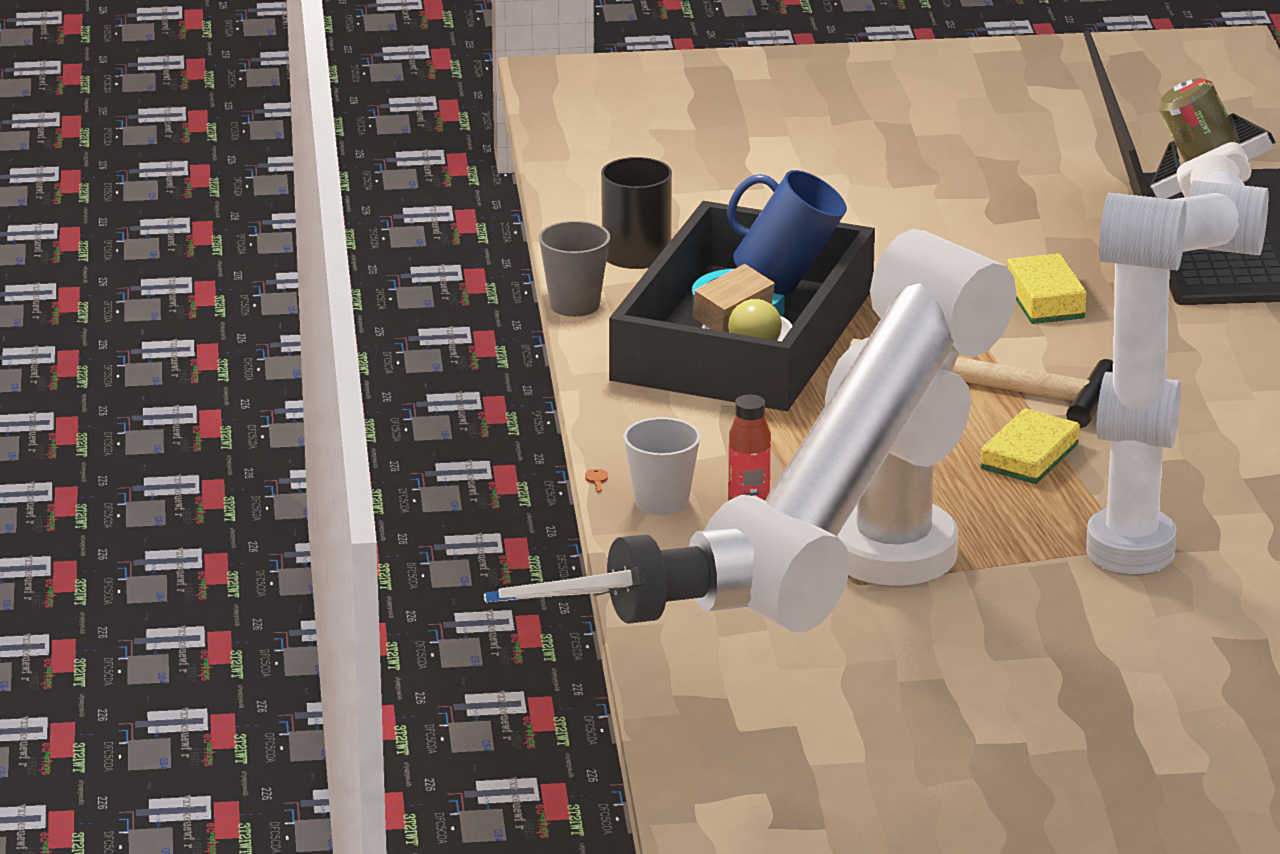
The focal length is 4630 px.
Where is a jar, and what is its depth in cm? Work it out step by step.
Position in the image: (1196, 118)
Opposite edges: (1180, 84), (1210, 150)
Apparent size = sqrt((1210 - 1180)^2 + (150 - 84)^2) = 72 px
Actual size: about 7.6 cm
Distance = focal length * actual size / apparent size = 4630 * 7.6 / 72 = 488.7 cm
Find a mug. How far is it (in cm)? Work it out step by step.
Position in the image: (787, 227)
Opposite edges: (747, 265), (809, 173)
Apparent size = sqrt((809 - 747)^2 + (265 - 173)^2) = 111 px
Actual size: about 12.3 cm
Distance = focal length * actual size / apparent size = 4630 * 12.3 / 111 = 513.1 cm
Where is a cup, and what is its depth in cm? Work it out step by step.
Position in the image: (661, 463)
Opposite edges: (662, 418), (662, 514)
Apparent size = 514 - 418 = 96 px
Actual size: about 10.1 cm
Distance = focal length * actual size / apparent size = 4630 * 10.1 / 96 = 487.1 cm
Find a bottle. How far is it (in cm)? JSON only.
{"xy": [749, 449], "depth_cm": 463.6}
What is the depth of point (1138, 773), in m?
4.257
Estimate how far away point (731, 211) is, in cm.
503.2
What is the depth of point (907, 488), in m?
4.522
